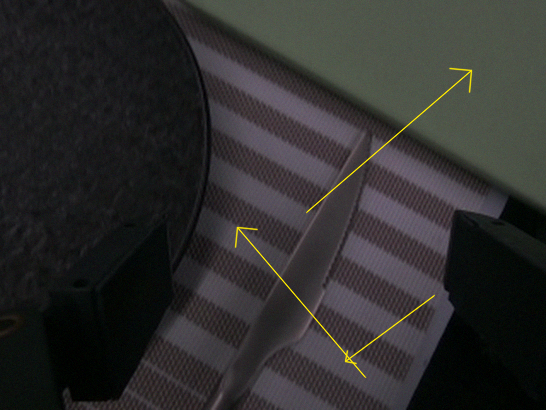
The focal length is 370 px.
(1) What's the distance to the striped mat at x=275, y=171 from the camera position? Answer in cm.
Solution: From where the picture was taken, the striped mat at x=275, y=171 is about 17.6 cm away.
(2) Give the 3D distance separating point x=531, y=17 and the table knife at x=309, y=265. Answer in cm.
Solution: The straight-line distance between point x=531, y=17 and the table knife at x=309, y=265 is 17.1 cm.
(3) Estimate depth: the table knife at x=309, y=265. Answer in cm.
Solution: In this image, the depth of the table knife at x=309, y=265 is roughly 16.6 cm.
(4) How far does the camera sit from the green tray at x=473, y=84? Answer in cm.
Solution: Seen from the camera, the green tray at x=473, y=84 lies at a depth of 18.0 cm.
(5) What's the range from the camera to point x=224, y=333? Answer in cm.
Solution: The camera sees point x=224, y=333 at a depth of 16.4 cm.
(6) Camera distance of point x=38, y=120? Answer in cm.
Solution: From the viewpoint of this photo, point x=38, y=120 is 18.2 cm away.
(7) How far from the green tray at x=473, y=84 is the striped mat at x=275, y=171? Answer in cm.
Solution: The distance from the striped mat at x=275, y=171 to the green tray at x=473, y=84 is 10.7 cm.
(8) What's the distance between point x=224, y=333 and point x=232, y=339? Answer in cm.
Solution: The distance from point x=224, y=333 to point x=232, y=339 is 0.4 cm.
